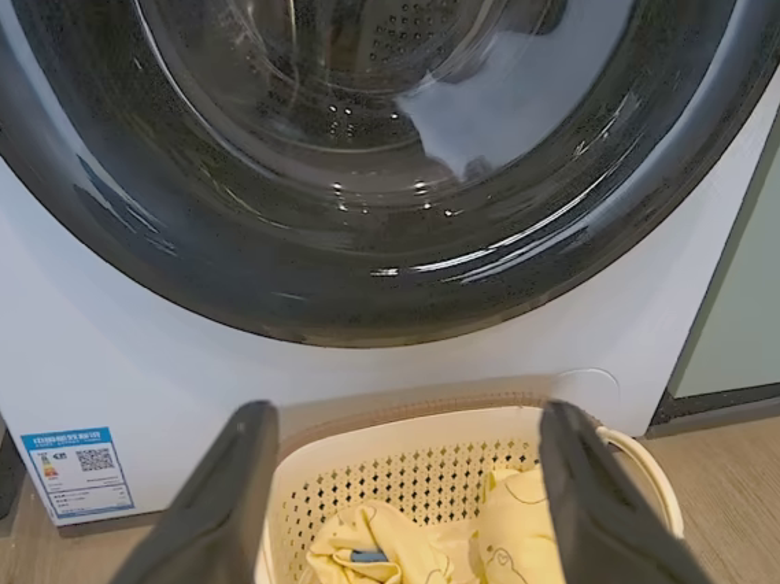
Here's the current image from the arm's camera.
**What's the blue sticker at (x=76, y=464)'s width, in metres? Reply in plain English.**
For the blue sticker at (x=76, y=464), the width is 0.071 metres.

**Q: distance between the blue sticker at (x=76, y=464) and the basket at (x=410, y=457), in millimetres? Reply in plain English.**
Straight-line distance, the blue sticker at (x=76, y=464) to the basket at (x=410, y=457): 284 millimetres.

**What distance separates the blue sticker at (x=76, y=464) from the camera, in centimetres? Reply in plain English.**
The estimated depth of the blue sticker at (x=76, y=464) from the camera is 56.6 centimetres.

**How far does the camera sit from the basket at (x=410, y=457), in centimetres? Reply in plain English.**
The distance between the lens and the basket at (x=410, y=457) is 59.6 centimetres.

